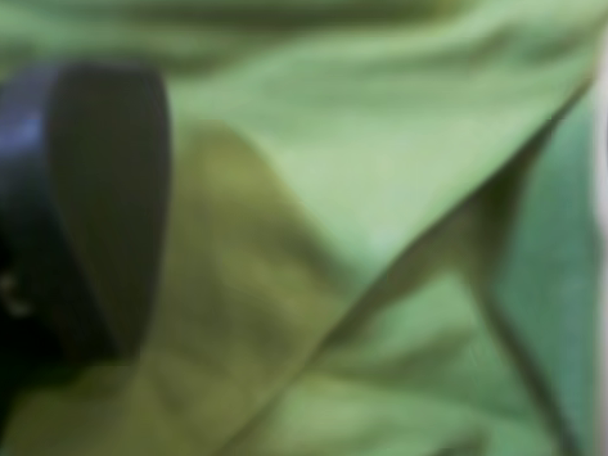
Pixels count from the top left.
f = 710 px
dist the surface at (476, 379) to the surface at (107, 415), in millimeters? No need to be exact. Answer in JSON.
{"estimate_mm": 53}

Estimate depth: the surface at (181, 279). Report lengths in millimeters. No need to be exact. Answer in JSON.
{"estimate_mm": 104}

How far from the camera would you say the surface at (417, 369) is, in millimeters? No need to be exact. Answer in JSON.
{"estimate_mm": 106}

